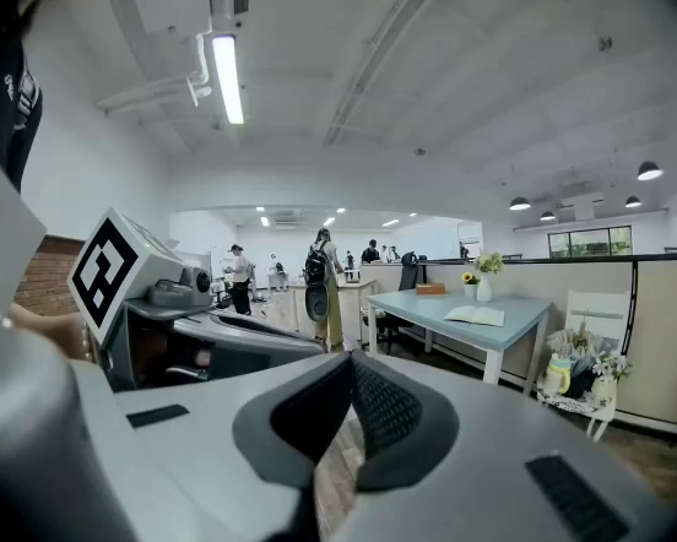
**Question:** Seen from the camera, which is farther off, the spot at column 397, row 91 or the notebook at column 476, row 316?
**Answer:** spot at column 397, row 91

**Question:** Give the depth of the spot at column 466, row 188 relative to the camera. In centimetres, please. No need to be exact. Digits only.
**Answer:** 399

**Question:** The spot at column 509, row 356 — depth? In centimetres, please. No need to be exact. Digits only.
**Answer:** 112

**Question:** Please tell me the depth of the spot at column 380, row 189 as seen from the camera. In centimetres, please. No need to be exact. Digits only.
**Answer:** 347

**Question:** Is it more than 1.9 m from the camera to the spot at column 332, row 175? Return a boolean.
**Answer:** true

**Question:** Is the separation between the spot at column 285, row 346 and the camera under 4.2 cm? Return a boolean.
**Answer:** false

